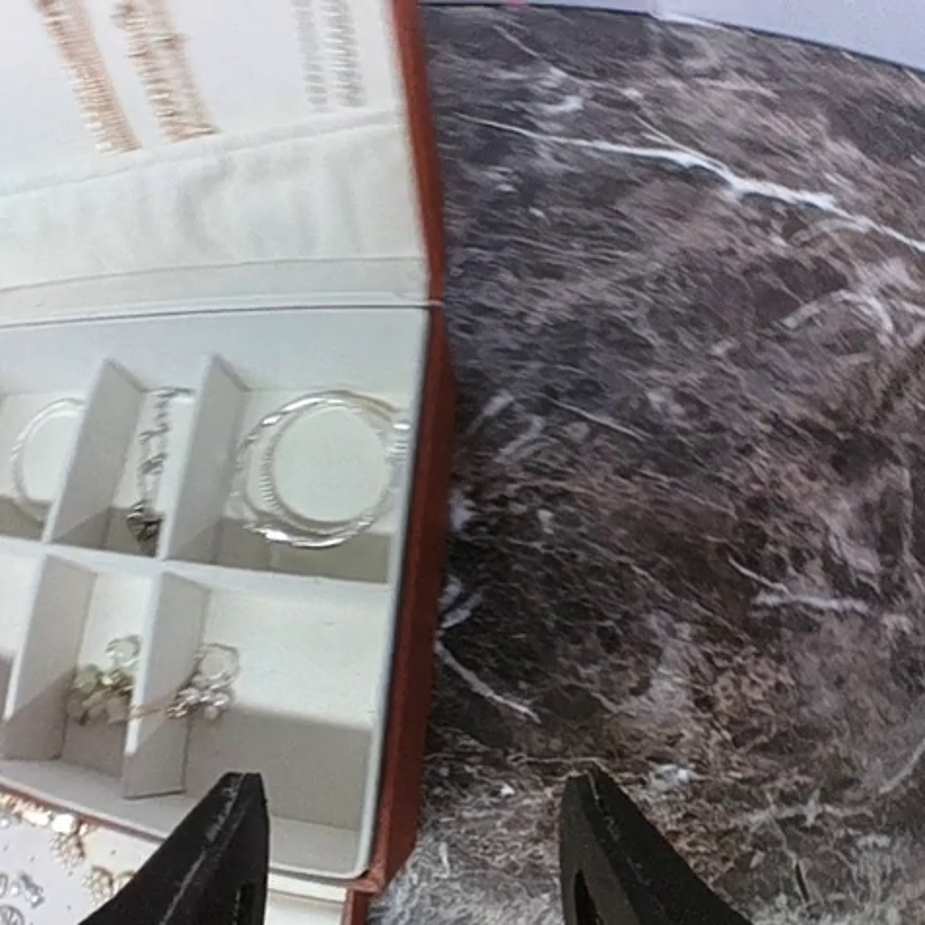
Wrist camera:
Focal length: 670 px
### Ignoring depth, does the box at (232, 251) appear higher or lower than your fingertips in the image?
The box at (232, 251) is higher in the image.

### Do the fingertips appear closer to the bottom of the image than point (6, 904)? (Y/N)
N.

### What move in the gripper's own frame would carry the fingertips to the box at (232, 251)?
You'd move 6.3cm left, 6.1cm up and 16.5cm forward.

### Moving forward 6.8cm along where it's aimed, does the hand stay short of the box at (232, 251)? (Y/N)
Y

